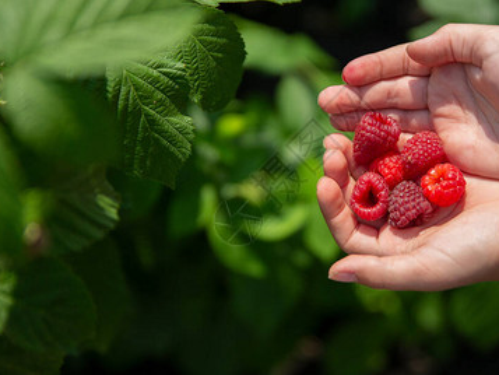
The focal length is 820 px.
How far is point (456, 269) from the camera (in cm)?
46.1
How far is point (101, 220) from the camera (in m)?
0.428
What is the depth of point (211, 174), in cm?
54.8
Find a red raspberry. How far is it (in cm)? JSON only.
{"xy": [375, 137], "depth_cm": 51.4}
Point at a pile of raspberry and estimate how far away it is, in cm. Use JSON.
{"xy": [401, 174], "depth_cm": 53.4}
